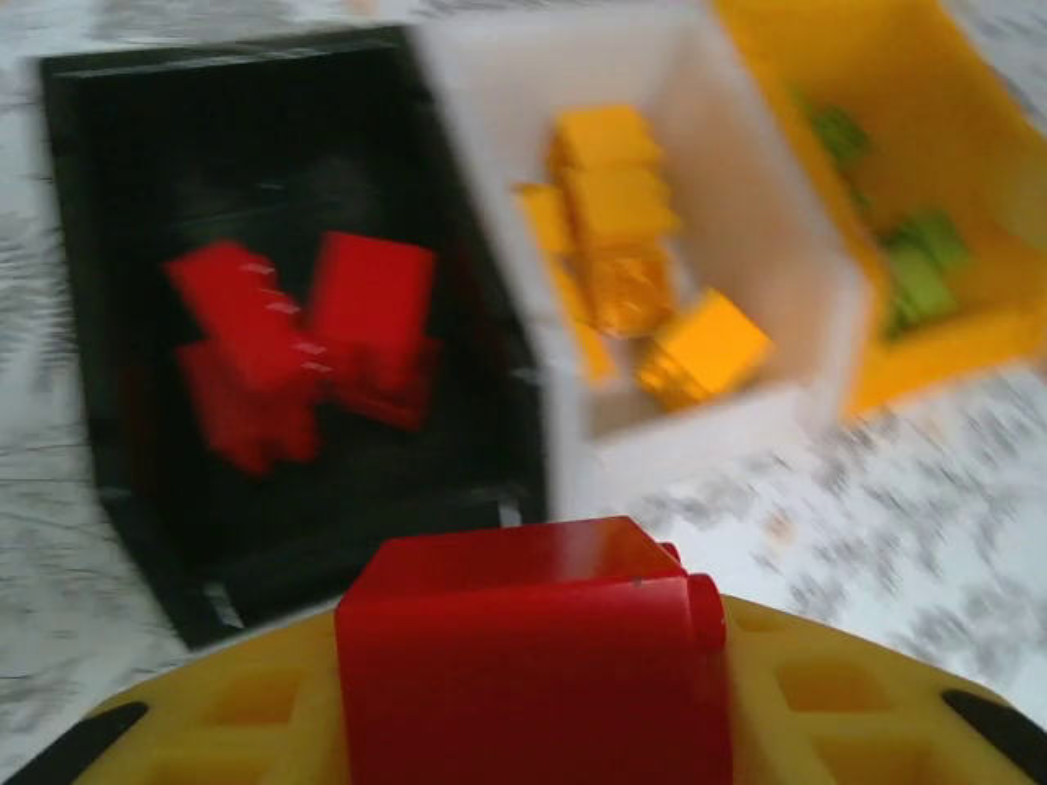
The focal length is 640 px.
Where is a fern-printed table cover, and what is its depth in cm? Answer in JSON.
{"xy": [895, 530], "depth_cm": 27.6}
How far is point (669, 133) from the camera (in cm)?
28.3
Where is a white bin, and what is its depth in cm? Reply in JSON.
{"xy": [758, 241], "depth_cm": 25.0}
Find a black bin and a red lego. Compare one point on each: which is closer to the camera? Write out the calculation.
Black bin: pixel (267, 146), depth ≈ 24.1 cm
Red lego: pixel (372, 287), depth ≈ 20.6 cm
Compare the depths: 20.6 < 24.1
Closer: red lego
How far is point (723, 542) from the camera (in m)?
0.260
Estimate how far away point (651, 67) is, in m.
0.272
